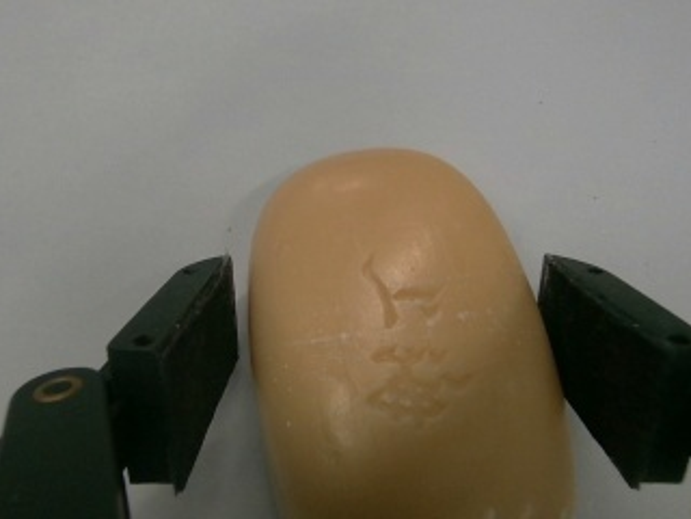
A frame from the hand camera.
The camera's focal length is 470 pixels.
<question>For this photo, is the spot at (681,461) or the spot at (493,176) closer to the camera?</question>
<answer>the spot at (681,461)</answer>
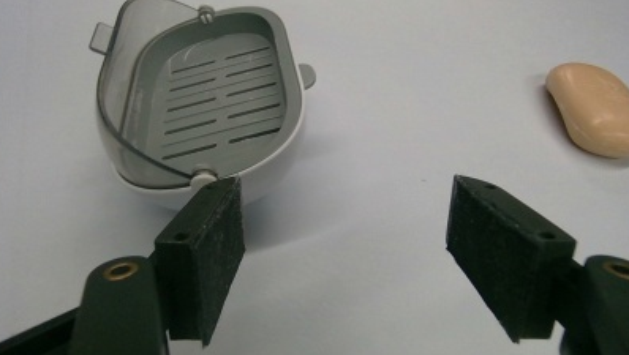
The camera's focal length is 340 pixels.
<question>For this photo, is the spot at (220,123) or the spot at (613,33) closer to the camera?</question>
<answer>the spot at (220,123)</answer>
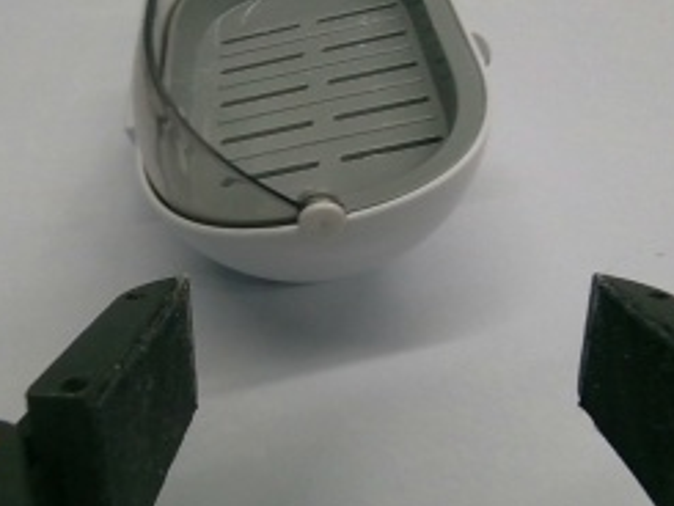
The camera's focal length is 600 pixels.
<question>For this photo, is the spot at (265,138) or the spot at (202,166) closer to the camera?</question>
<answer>the spot at (202,166)</answer>
